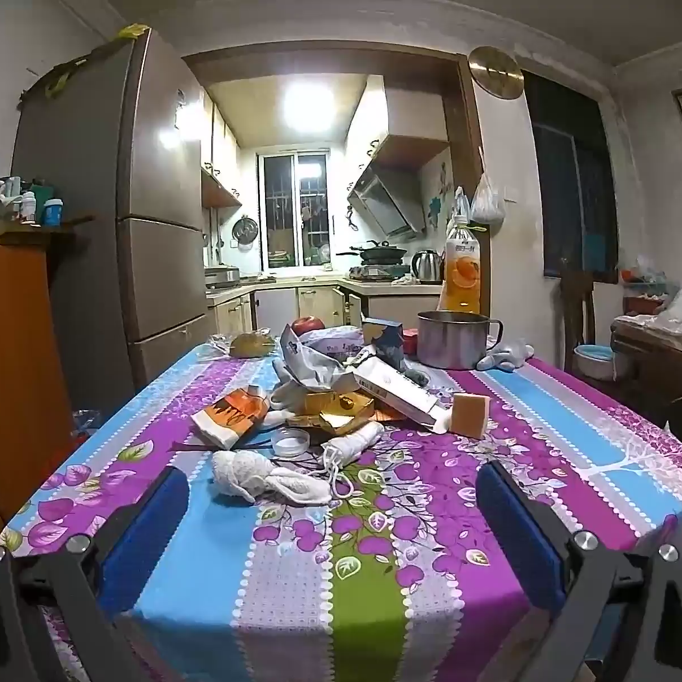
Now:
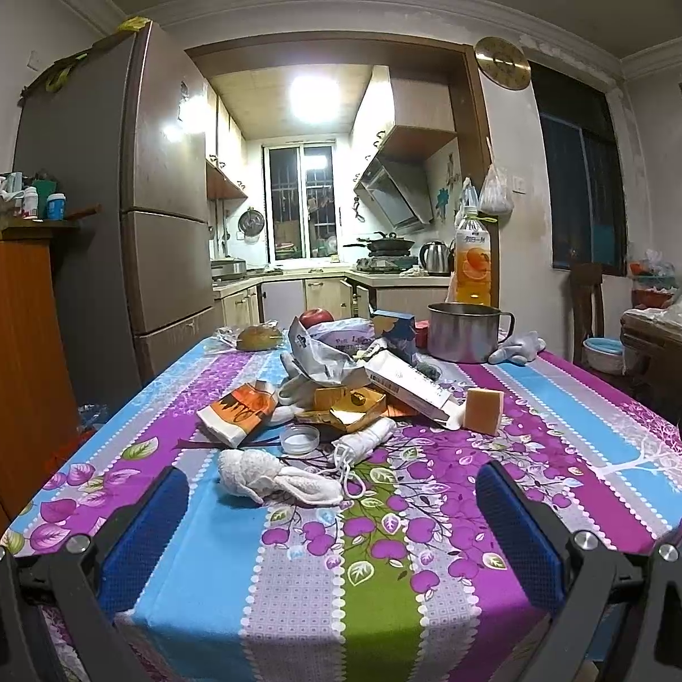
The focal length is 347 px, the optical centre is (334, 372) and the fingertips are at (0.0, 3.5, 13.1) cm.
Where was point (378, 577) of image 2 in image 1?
[365, 572]
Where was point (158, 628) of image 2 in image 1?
[153, 620]
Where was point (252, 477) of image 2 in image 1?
[244, 476]
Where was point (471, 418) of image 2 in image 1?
[457, 423]
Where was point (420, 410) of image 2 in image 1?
[407, 414]
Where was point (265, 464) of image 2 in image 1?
[257, 464]
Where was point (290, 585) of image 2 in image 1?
[280, 579]
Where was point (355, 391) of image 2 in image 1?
[344, 395]
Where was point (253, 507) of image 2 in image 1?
[245, 506]
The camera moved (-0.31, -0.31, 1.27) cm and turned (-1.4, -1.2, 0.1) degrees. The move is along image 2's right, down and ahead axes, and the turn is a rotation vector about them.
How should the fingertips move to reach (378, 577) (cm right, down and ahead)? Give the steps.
In image 1: (365, 572)
Lens distortion: too large to triangulate
Depth ~ 18.8 cm
Right of the camera ~ 2.8 cm
Down from the camera ~ 12.8 cm
Offset = (right, down, depth) - fingertips = (2.8, 12.8, 18.8) - (0.0, 3.5, 13.1) = (2.8, 9.3, 5.7) cm
Between the fingers? no
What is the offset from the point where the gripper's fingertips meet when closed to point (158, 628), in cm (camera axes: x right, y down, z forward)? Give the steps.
In image 1: (153, 620)
Lens distortion: too large to triangulate
Depth ~ 14.5 cm
Right of the camera ~ -10.5 cm
Down from the camera ~ 15.3 cm
Offset = (right, down, depth) - fingertips = (-10.5, 15.3, 14.5) - (0.0, 3.5, 13.1) = (-10.5, 11.8, 1.4) cm
Between the fingers? no
